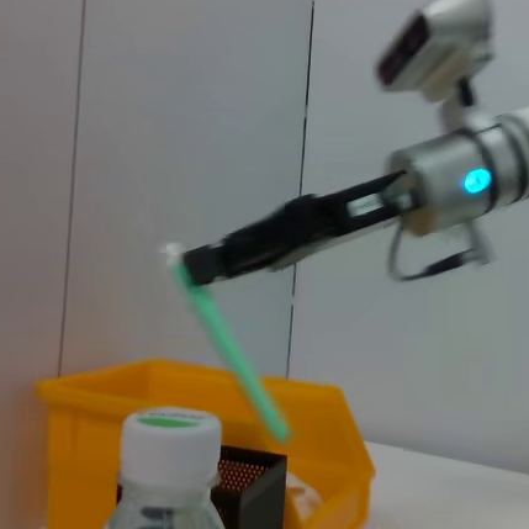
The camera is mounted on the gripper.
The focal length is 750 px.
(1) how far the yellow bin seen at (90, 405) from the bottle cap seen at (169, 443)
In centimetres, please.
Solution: Estimated: 32.3cm.
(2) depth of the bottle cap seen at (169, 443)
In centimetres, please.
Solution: Roughly 22.7cm.
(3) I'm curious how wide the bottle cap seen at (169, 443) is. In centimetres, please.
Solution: Best guess: 3.0cm.
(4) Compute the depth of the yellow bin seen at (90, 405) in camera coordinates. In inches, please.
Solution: Roughly 20.7in.
